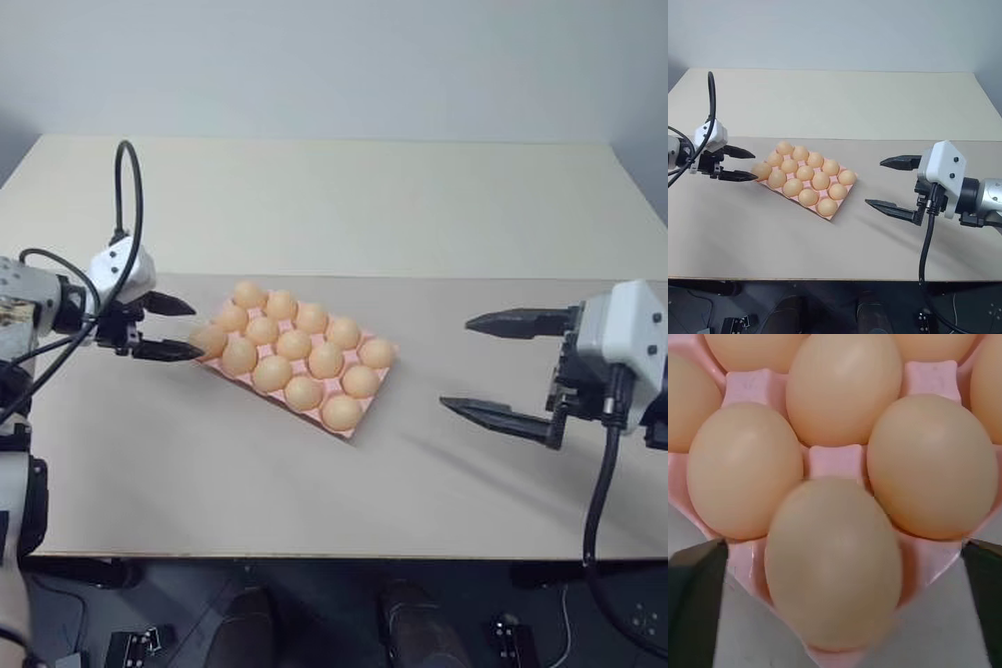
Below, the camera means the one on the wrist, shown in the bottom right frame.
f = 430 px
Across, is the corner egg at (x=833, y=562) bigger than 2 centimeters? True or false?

true

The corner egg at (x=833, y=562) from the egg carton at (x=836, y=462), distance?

4.2 centimeters

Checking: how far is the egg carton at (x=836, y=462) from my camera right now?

13.3 centimeters

